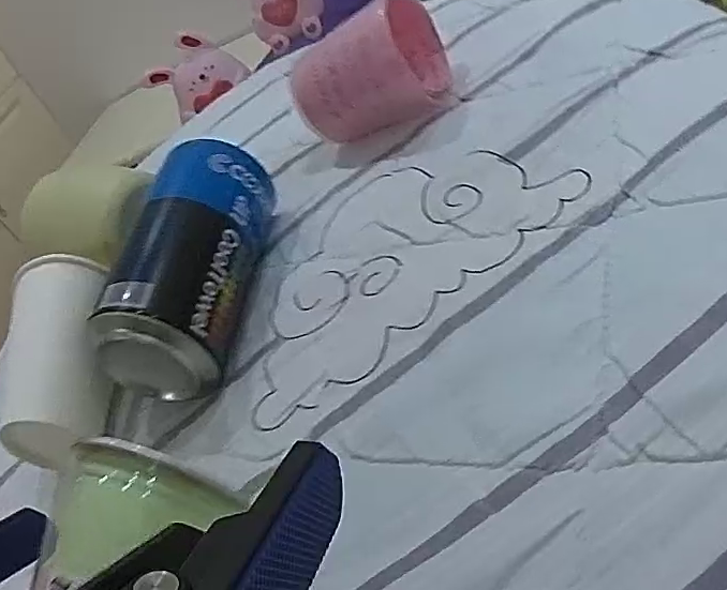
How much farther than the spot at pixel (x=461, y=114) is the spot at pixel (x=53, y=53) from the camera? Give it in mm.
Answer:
The spot at pixel (x=53, y=53) is 1462 millimeters farther back.
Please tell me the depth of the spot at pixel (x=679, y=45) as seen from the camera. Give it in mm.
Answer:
That's 263 millimeters.
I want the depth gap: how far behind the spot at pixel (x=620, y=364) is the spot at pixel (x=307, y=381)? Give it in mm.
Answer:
The spot at pixel (x=307, y=381) is 72 millimeters farther back.
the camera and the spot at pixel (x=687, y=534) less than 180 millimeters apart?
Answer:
Yes
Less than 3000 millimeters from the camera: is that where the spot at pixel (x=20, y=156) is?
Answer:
Yes
